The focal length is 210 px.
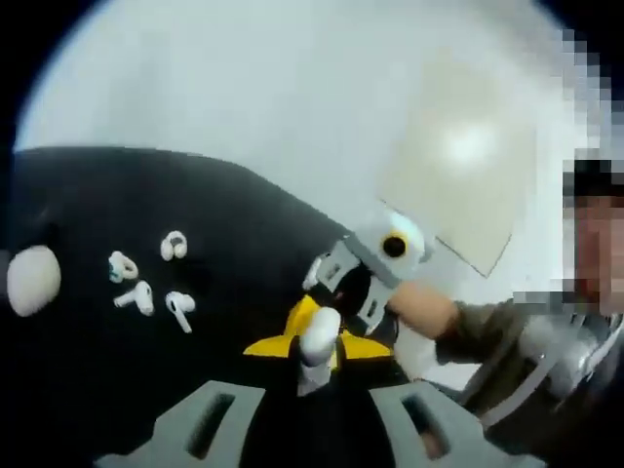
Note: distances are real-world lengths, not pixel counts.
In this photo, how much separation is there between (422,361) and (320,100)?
3.667 ft

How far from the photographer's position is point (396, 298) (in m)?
0.30

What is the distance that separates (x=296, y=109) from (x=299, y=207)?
399mm

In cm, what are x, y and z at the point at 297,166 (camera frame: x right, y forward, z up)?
(-7.4, 71.8, 26.7)

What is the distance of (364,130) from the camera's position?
62.7cm

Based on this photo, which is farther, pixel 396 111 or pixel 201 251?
pixel 396 111

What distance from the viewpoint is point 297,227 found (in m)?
0.44

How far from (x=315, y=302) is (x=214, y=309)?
8.4 centimetres

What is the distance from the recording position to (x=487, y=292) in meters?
0.58

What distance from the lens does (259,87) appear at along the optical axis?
1.898 ft

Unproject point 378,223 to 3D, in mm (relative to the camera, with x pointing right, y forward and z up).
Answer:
(60, 198, 16)

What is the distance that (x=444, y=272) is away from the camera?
2.074 feet

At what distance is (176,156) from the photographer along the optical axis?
452mm

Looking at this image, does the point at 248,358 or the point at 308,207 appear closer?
the point at 248,358

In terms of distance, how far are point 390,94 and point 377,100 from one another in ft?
0.19

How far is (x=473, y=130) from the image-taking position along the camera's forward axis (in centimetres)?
50.1

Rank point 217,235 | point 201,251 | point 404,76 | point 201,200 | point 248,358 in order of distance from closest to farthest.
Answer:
point 248,358 → point 201,251 → point 217,235 → point 201,200 → point 404,76

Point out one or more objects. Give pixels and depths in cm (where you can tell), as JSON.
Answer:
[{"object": "small white earphones", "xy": [146, 292], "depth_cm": 10.3}, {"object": "white oval case", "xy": [32, 280]}]
